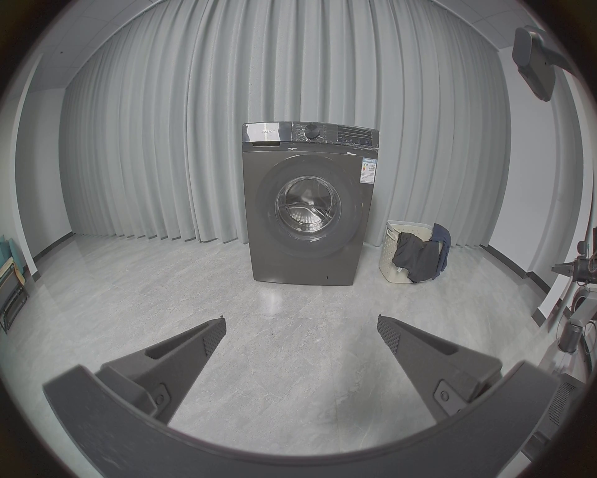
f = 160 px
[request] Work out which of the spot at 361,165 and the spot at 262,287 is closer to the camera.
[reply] The spot at 361,165
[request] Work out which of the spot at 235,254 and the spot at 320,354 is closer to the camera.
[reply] The spot at 320,354
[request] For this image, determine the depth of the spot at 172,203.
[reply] ~125cm
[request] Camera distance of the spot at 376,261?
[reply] ~121cm
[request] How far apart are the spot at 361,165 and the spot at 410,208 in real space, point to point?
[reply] ~101cm
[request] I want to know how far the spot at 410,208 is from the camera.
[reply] ~130cm
